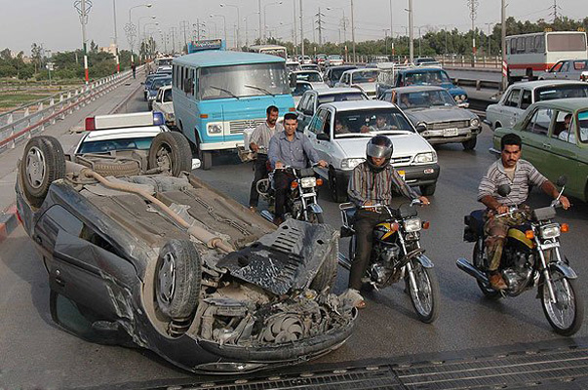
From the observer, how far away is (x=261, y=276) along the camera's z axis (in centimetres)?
595

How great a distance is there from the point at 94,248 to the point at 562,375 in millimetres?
3699

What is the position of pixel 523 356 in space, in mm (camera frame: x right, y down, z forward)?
(1770, 1247, 6164)

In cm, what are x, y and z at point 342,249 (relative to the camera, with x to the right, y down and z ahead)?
(61, 68, 998)

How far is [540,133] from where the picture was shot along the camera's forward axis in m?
12.5

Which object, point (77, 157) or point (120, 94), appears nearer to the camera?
point (77, 157)

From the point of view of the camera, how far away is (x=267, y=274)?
5977 millimetres

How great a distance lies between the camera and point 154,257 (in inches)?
237

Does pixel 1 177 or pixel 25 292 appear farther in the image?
pixel 1 177

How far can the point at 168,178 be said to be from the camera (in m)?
8.70

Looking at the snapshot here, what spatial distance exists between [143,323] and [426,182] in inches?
327

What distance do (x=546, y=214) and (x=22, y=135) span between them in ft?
64.9

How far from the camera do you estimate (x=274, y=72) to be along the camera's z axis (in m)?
19.2

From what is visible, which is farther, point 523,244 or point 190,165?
point 190,165

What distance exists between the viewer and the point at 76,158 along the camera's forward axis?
382 inches

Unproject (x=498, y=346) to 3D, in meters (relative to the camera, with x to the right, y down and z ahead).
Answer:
(1.65, 1.22, 6.41)

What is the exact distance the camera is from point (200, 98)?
61.1ft

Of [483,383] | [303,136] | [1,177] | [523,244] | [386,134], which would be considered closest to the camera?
[483,383]

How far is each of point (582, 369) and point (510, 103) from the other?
1300cm

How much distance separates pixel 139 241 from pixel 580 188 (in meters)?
7.09

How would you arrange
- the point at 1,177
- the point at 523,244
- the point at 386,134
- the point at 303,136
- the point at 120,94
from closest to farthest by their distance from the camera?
the point at 523,244 < the point at 303,136 < the point at 386,134 < the point at 1,177 < the point at 120,94

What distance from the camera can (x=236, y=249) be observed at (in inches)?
259

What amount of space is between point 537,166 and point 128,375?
8.26 metres
